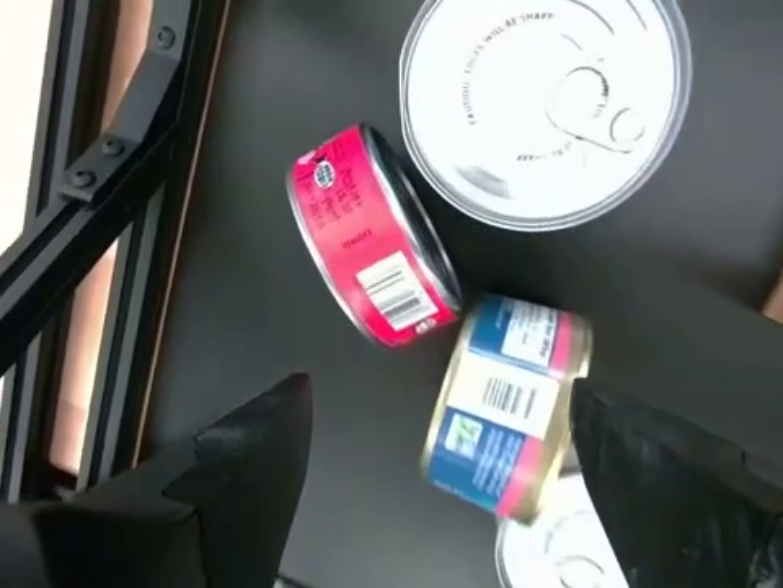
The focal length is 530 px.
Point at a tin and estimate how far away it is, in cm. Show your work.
Location: (366, 229)
Endpoints: (322, 145), (420, 335)
Apparent size = √((420 − 322)² + (335 − 145)²) = 214 px
Actual size ≈ 7.7 cm
Depth = focal length × actual size / apparent size = 530 × 7.7 / 214 = 19.1 cm
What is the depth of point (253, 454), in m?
0.077
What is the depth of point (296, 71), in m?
0.251
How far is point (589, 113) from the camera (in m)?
0.163
